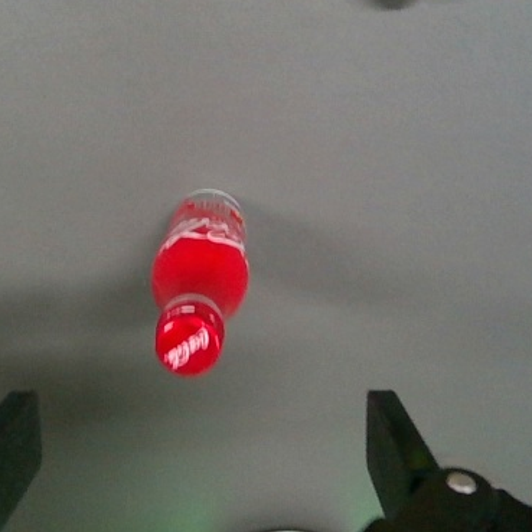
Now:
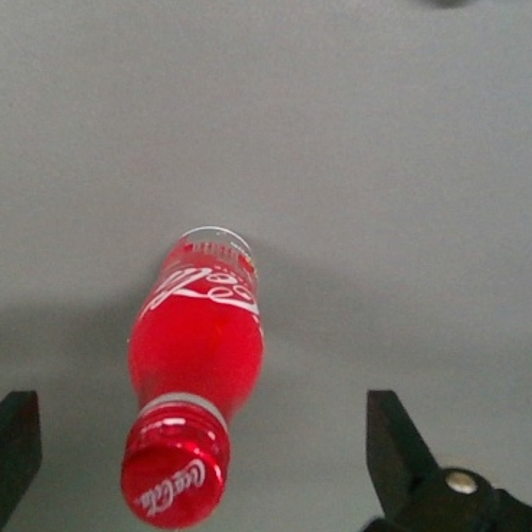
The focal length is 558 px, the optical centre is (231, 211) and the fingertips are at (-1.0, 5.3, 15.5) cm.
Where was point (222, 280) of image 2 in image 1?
[217, 226]
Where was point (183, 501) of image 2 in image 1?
[195, 355]
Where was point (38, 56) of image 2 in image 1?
[65, 58]
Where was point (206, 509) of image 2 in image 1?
[210, 361]
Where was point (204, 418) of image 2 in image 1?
[207, 308]
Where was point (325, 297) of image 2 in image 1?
[302, 244]
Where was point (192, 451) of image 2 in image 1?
[200, 323]
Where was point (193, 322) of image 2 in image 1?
[197, 254]
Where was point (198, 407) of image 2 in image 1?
[203, 302]
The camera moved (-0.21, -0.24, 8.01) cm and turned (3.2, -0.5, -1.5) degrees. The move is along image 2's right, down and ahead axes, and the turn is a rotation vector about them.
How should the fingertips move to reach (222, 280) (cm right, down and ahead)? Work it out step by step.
In image 1: (217, 226)
Lens distortion: small
Corrected for the turn = (217, 226) rotated by (-3.2, 0.5, 1.5) degrees = (221, 257)
Disparity in y = 257 - 280 = -23 px
Pixels from centre = 257 - 211 = 46 px
Depth = (focal length * move down - pixels from centre * move ahead) / disparity = (558 * (-0.24) - 46 * 8.01) / (-23) = (-133.92 - 368.46) / (-23) = -502.38 / (-23) = 21.8 cm
Right of the camera = (x - centre x) * depth / focal length = (222 - 231) * 21.8 / 558 = -0.4 cm
Down from the camera = (y - centre y) * depth / focal length = (280 - 211) * 21.8 / 558 = 2.7 cm
Offset = (right, down, depth) - fingertips = (-0.4, 2.7, 21.8) - (-1.0, 5.3, 15.5) = (0.6, -2.6, 6.3) cm
Is that point where the fingertips would close? no
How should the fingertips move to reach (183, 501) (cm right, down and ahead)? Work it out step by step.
In image 1: (195, 355)
Lens distortion: small
Corrected for the turn = (195, 355) rotated by (-3.2, 0.5, 1.5) degrees = (195, 388)
Disparity in y = 388 - 501 = -113 px
Pixels from centre = 388 - 211 = 177 px
Depth = (focal length * move down - pixels from centre * move ahead) / disparity = (558 * (-0.24) - 177 * 8.01) / (-113) = (-133.92 - 1417.77) / (-113) = -1551.69 / (-113) = 13.7 cm
Right of the camera = (x - centre x) * depth / focal length = (183 - 231) * 13.7 / 558 = -1.2 cm
Down from the camera = (y - centre y) * depth / focal length = (501 - 211) * 13.7 / 558 = 7.1 cm
Offset = (right, down, depth) - fingertips = (-1.2, 7.1, 13.7) - (-1.0, 5.3, 15.5) = (-0.2, 1.8, -1.8) cm
Is that point where the fingertips would close? maybe
